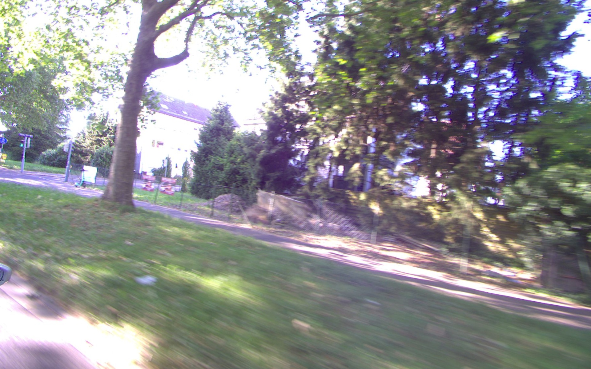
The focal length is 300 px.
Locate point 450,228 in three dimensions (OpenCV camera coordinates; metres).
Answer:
(5.87, 1.32, 11.58)

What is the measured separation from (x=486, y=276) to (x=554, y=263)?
5.33 ft

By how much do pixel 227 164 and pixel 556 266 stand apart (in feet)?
59.6

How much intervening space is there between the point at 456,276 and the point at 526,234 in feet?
7.53

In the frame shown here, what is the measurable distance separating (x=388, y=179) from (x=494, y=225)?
414 cm

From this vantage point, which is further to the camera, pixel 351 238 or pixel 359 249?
pixel 351 238

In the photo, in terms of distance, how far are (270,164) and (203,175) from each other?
29.6ft

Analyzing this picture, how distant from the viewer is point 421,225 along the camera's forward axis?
1247 centimetres

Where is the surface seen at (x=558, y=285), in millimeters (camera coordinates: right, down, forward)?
(6870, 2354, 7984)

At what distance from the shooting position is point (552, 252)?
812 centimetres

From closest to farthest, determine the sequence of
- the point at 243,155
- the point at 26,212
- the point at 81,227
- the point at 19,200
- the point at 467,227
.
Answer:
the point at 81,227 → the point at 26,212 → the point at 19,200 → the point at 467,227 → the point at 243,155

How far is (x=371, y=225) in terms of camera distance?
562 inches

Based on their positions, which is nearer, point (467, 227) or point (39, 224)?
point (39, 224)

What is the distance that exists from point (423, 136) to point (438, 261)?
457cm

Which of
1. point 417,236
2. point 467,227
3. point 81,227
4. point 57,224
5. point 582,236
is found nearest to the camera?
point 57,224

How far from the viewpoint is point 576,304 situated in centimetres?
737

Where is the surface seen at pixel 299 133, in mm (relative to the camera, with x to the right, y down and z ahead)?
(123, -3417, 18224)

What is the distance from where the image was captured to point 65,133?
68.3 m

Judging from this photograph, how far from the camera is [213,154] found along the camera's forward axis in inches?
982

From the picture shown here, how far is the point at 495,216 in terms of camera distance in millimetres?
11182

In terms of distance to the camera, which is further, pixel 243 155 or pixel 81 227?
pixel 243 155

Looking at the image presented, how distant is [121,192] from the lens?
915 cm

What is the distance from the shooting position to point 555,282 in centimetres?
808
